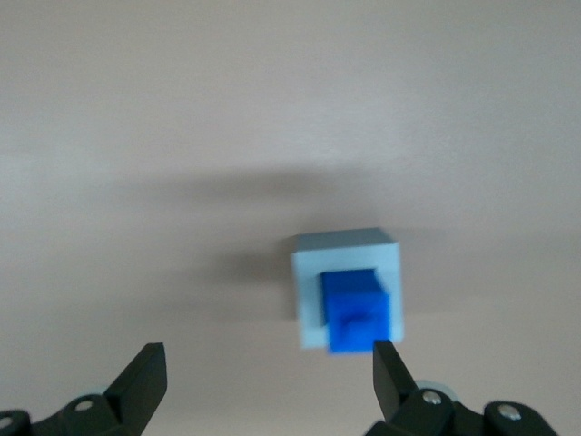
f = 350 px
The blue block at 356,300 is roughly 47 millimetres across.
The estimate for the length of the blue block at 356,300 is 67 millimetres.
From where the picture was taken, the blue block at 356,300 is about 260 millimetres away.
